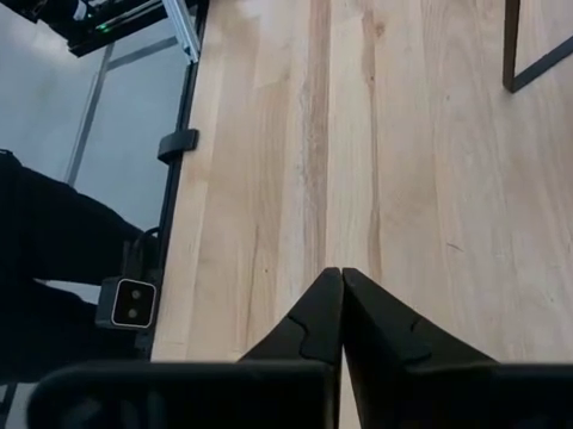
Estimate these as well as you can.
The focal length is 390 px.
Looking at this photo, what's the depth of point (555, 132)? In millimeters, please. 271
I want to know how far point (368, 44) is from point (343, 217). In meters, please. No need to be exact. 0.18
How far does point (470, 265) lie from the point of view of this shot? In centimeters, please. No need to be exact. 27
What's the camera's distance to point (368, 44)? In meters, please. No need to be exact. 0.38
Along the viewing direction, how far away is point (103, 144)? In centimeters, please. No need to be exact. 210
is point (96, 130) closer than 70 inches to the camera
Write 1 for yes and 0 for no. 0
